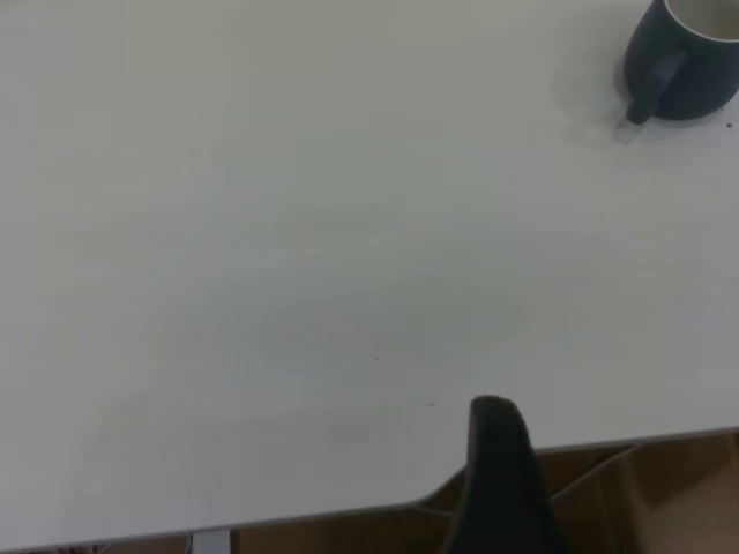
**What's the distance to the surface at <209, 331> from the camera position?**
48.5 centimeters

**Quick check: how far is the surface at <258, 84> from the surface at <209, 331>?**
21.0 centimeters

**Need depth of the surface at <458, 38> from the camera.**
58.8 centimeters

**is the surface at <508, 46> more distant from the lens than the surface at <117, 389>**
Yep

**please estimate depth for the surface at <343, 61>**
57.7 centimeters

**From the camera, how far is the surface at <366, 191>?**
53.0 centimeters

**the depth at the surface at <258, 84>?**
56.7 centimeters

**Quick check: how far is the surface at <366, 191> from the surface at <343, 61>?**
12.3 centimeters

